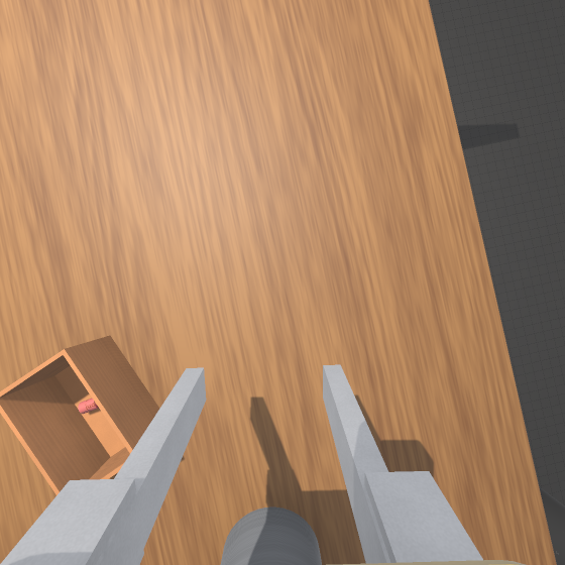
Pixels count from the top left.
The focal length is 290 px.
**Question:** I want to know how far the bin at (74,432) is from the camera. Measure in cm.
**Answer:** ~24.9 cm

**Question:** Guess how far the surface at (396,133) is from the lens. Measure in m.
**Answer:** ~0.280 m

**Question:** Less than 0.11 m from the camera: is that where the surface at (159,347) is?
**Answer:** No

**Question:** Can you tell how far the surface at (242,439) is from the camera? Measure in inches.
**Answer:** ~10.7 in

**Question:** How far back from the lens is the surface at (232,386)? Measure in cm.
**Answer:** ~27.3 cm

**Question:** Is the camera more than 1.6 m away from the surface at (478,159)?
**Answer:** No

